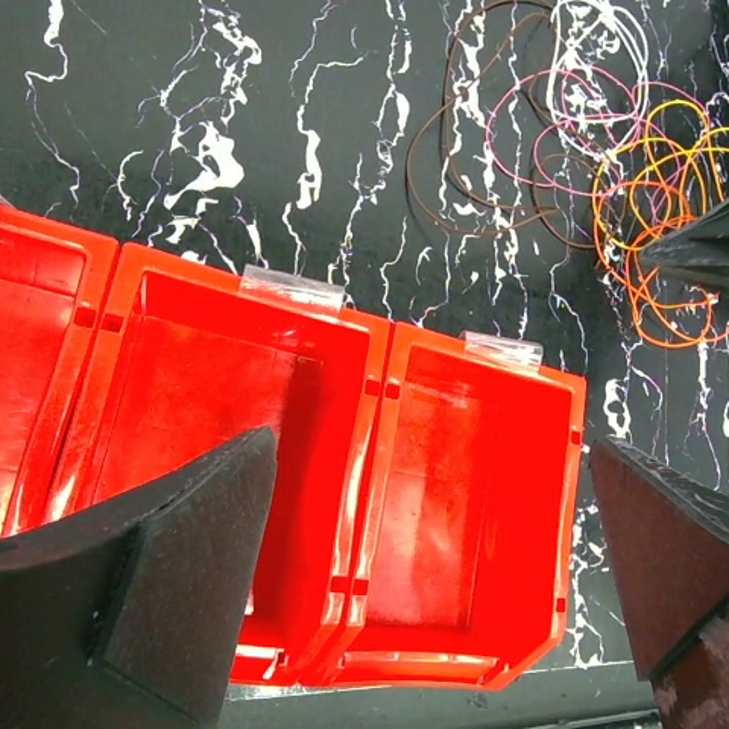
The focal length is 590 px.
Measured left/right from the fingertips, the red plastic bin at x=32, y=274 sits 19 centimetres left.
Relative to the gripper, the red tray at x=460, y=593 is on the right.
In the pointing direction, the distance still to close between the jaws and the red tray at x=460, y=593 is 5 centimetres.
